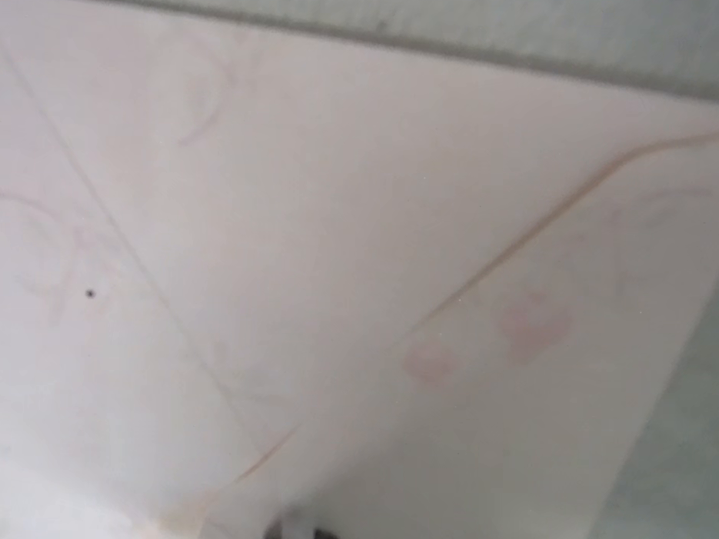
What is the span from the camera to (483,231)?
0.216 ft

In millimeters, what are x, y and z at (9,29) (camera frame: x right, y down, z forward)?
(-41, -26, 57)

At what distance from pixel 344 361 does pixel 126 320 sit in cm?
3.1

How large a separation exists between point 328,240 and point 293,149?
0.01m

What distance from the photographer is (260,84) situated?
2.34 inches

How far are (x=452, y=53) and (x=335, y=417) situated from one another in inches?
1.84

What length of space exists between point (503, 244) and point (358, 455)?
35 mm

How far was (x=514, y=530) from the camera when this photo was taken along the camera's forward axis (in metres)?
0.08

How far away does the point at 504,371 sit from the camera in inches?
2.83

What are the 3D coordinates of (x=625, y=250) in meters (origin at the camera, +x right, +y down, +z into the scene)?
(0.031, -0.002, 0.066)

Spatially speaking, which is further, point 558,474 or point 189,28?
point 558,474

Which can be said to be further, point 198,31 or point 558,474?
point 558,474

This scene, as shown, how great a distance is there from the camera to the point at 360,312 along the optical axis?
0.07 meters

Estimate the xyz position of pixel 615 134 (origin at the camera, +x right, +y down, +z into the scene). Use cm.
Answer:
(2.7, -1.4, 6.1)

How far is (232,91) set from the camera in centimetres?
6.0

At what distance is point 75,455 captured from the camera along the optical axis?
0.08 m

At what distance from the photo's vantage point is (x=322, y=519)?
8.1cm

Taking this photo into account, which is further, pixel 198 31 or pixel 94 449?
pixel 94 449

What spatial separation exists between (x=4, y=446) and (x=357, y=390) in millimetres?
60

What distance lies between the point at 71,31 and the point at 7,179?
20mm

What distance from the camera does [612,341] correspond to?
7.0cm
